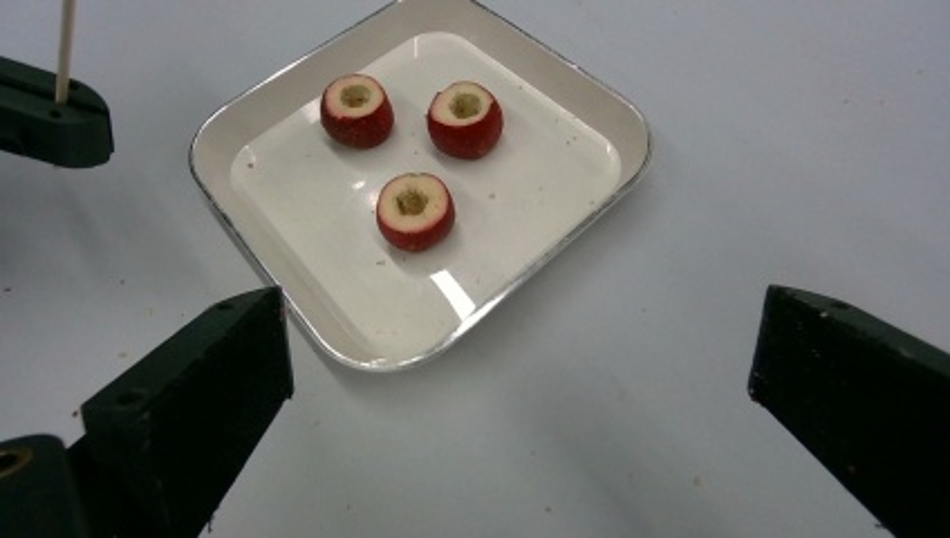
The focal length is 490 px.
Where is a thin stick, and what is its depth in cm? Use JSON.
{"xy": [63, 63], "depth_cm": 15.0}
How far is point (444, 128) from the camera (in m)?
0.193
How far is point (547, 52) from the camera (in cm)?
21.2
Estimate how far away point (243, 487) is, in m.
0.158
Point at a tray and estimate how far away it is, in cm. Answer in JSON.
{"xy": [386, 303], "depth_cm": 18.1}
